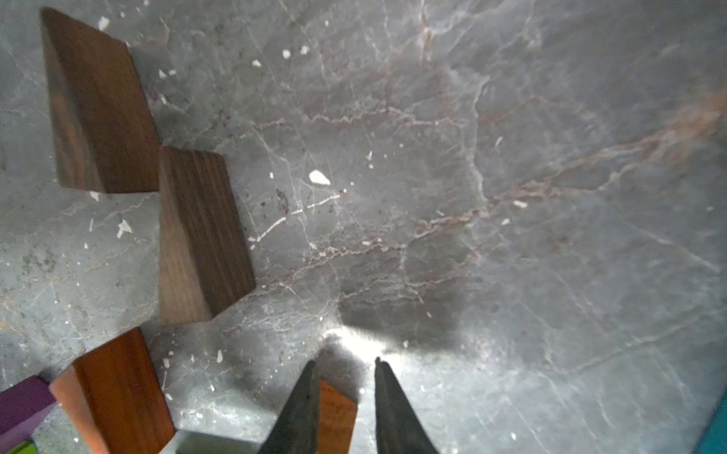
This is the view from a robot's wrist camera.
Operator: The point at (339, 305) is it farther from camera than the point at (498, 29)?
Robot: yes
Operator: what's the real distance the point at (339, 305) to the point at (576, 403)
Roughly is fine. Don't use digits.
Robot: ten centimetres
Operator: Can you tell how far the point at (334, 157) is from the camera? Roughly is fine. Don't use digits.
Robot: ten centimetres
Operator: Tell me the distance from the viewpoint to the point at (589, 370). Roughly is fine. Don't use digits.
Robot: nine centimetres
Operator: need distance the point at (589, 370) to the point at (399, 203)
Roughly is fine. Don't use digits.
Robot: nine centimetres
Operator: Please report the distance between the lens and the point at (576, 403). Roughly is fine. Don't use digits.
Robot: ten centimetres
Operator: What's the distance from my viewpoint to the point at (442, 179)? Roughly is fine. Don't use digits.
Robot: ten centimetres
Operator: What's the depth of the point at (399, 203) in this frame? Roughly is fine. Don't use digits.
Robot: ten centimetres
